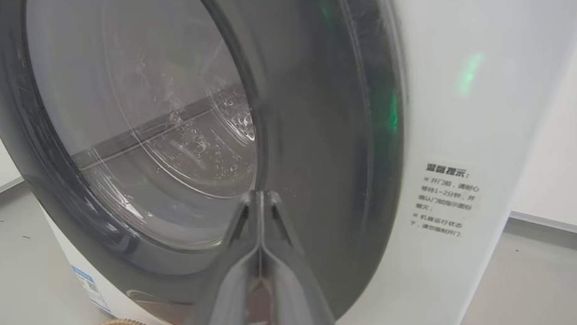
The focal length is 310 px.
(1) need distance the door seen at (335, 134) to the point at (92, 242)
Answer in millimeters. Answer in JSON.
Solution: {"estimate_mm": 345}
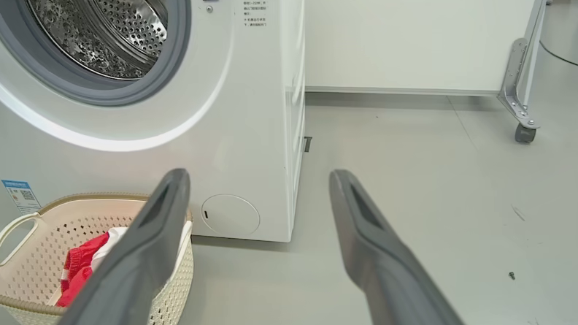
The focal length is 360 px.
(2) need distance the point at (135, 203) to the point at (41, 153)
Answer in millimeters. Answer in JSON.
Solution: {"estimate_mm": 195}
